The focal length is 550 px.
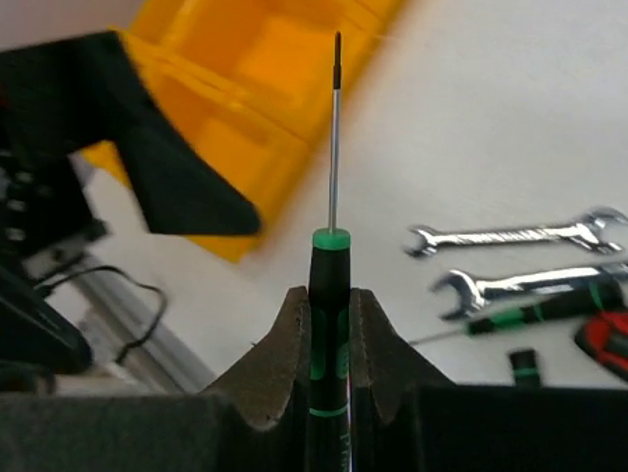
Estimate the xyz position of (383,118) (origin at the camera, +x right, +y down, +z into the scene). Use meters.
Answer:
(0.058, -0.098, 0.453)

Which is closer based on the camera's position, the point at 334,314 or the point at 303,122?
the point at 334,314

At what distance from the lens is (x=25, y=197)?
0.239 meters

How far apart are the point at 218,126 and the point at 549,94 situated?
0.327 m

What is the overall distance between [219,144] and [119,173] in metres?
0.101

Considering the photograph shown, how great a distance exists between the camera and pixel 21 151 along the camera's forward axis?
0.232 m

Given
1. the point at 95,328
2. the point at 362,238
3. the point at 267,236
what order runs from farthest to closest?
1. the point at 95,328
2. the point at 267,236
3. the point at 362,238

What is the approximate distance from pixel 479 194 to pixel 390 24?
0.190 m

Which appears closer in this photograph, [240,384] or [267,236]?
[240,384]

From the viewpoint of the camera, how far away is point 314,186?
0.474 meters

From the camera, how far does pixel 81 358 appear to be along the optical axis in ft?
0.547

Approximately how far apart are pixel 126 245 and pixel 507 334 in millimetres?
420

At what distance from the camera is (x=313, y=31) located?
0.525m

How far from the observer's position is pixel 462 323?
36.5 centimetres

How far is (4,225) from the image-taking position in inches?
8.93

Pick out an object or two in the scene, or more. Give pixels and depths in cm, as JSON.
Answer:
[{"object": "black-and-green screwdriver", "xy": [330, 352], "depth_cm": 13.1}]

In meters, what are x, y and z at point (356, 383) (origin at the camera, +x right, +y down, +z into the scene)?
(0.006, 0.022, 0.083)

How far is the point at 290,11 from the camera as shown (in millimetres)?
530
